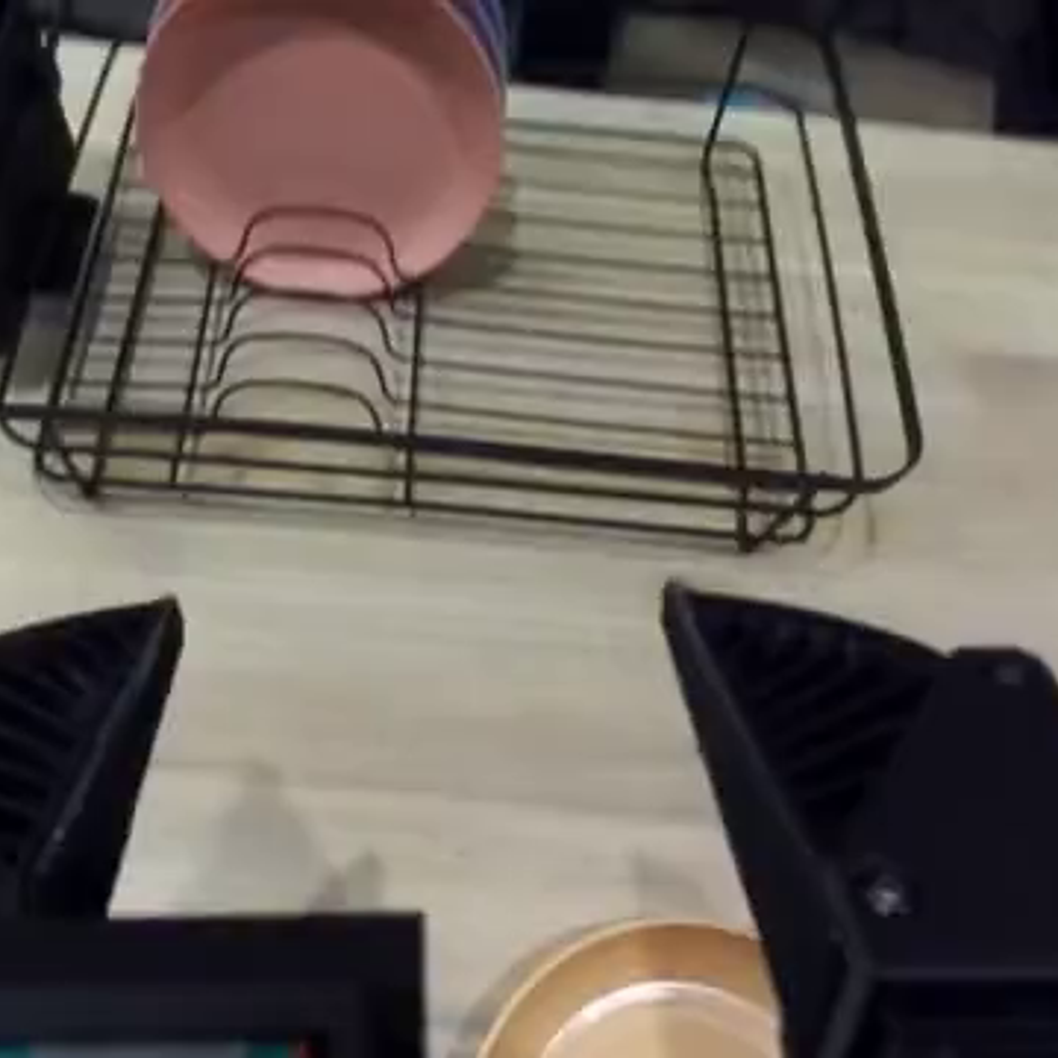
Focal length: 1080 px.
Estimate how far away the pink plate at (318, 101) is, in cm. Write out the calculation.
Physical size ≈ 17.5 cm
Edge pixels: (142, 148), (501, 148)
Apparent size = 501 - 142 = 359 px
Depth = focal length × physical size / apparent size = 1080 × 17.5 / 359 = 52.6 cm
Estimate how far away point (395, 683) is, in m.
0.48
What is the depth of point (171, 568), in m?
0.50
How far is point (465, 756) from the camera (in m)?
0.46
